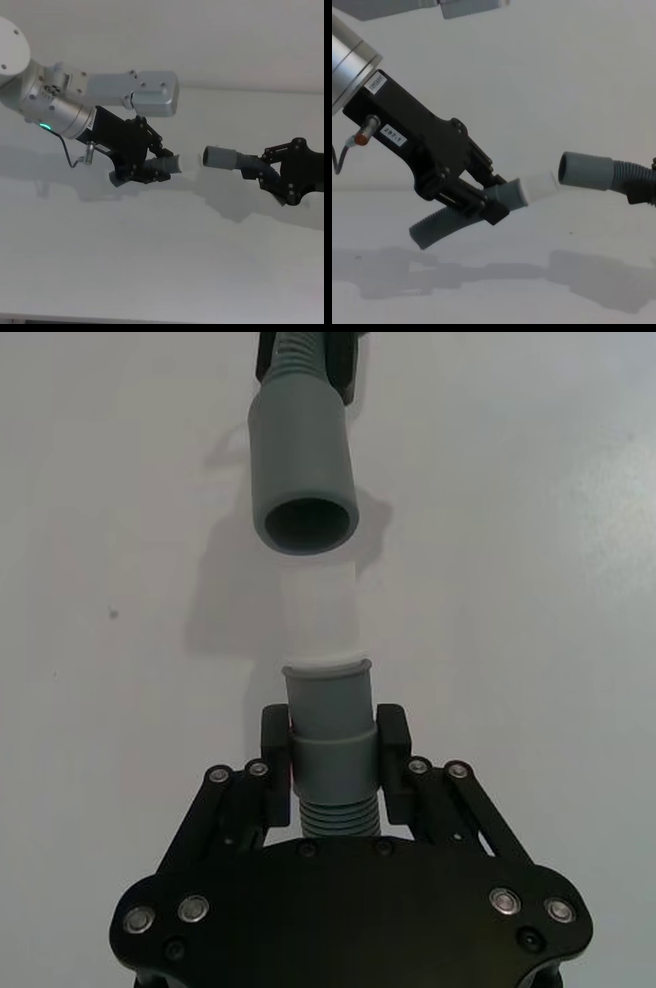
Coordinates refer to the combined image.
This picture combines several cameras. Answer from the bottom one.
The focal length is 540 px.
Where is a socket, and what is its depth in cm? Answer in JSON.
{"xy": [306, 476], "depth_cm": 12.9}
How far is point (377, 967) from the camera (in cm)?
8.5
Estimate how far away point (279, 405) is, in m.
0.153
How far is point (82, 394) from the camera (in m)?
0.358
